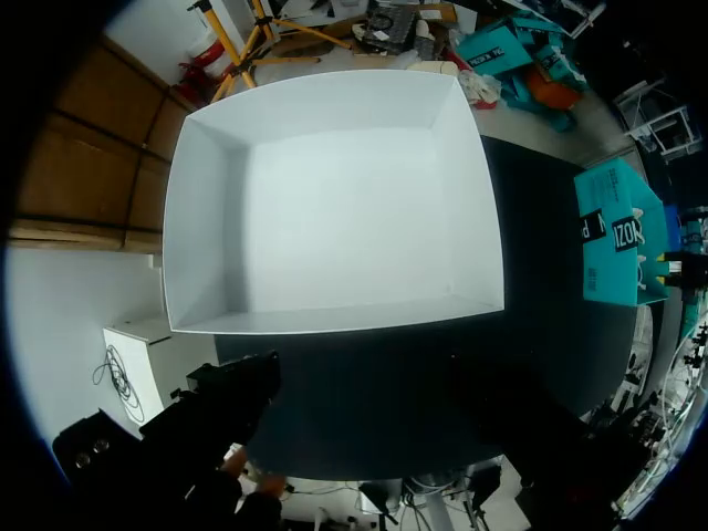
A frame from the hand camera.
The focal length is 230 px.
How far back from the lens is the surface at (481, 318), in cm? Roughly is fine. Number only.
35
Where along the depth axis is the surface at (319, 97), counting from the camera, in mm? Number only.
243
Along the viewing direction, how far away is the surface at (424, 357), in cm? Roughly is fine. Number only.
35
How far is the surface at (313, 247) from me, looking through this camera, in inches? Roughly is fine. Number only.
13
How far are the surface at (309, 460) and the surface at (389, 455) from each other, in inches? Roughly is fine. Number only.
6
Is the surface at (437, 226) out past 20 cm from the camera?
Yes.
